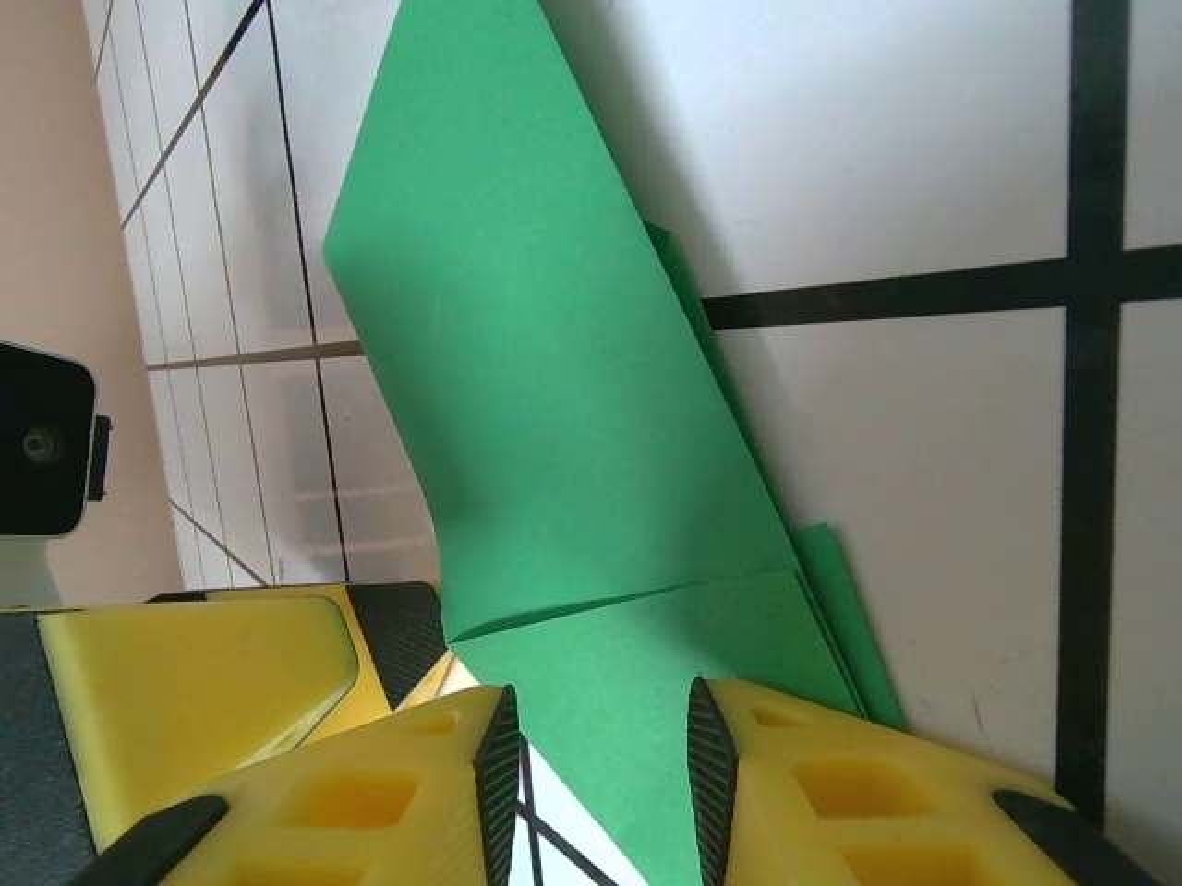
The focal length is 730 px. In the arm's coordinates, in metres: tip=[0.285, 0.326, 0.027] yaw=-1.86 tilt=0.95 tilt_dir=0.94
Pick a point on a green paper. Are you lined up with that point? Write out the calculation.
Green paper: at (601, 674)
Going straight down, the gripper lands at: (679, 688)
Offset right in the image: about -0.018 m
Offset up in the image: about -0.004 m
Image right, in the arm's axes = (cos(yaw), sin(yaw)) = (cos(-1.86), sin(-1.86)) = (-0.285, -0.958)
Image up, in the arm's axes = (-sin(yaw), cos(yaw)) = (0.958, -0.285)
Move = offset right * image right + offset up * image up = -0.018 * (-0.285, -0.958) + (-0.004) * (0.958, -0.285) = (0.001, 0.018) m
New position = tip + move = (0.285, 0.326) + (0.001, 0.018) = (0.286, 0.344) m
Length of the move = sqrt(0.001^2 + 0.018^2) = 0.018 m
Lined up (within 0.02 m)? 0.018 < 0.02, so yes
